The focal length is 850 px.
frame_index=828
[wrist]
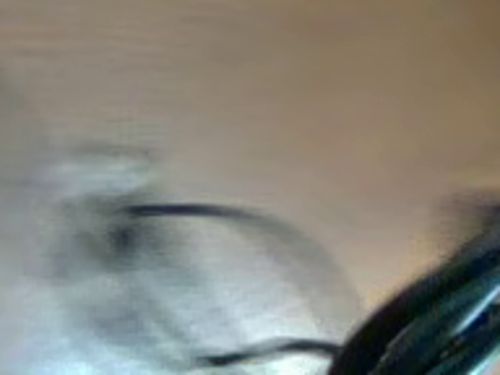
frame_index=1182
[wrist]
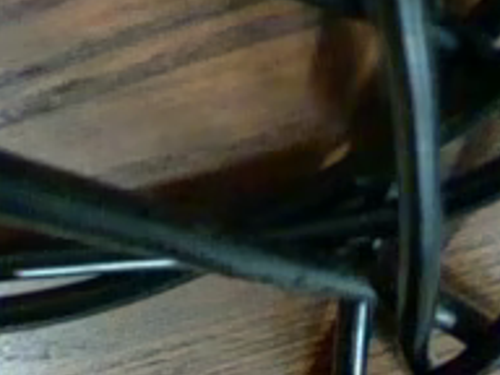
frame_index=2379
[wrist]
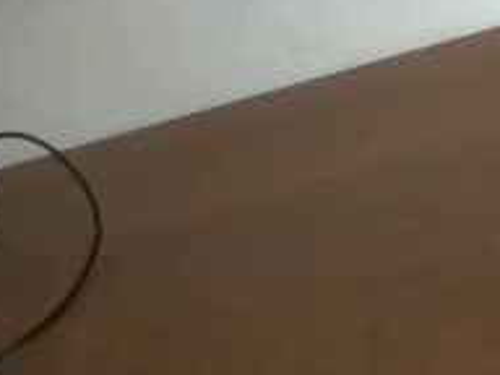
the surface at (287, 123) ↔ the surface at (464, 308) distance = 9.7 in
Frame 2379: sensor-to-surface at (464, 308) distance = 14.2 in
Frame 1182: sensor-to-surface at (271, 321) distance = 3.6 in
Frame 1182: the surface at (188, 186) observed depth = 3.2 in
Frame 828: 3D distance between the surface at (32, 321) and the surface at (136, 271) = 2.3 in
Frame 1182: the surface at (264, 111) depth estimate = 3.1 in
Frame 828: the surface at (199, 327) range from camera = 17.2 in
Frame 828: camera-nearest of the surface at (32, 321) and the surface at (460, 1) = the surface at (32, 321)
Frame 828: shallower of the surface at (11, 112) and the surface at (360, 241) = the surface at (11, 112)
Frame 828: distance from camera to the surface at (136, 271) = 16.0 in
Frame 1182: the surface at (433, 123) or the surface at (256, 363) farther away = the surface at (256, 363)
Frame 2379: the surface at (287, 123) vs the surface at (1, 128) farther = the surface at (1, 128)
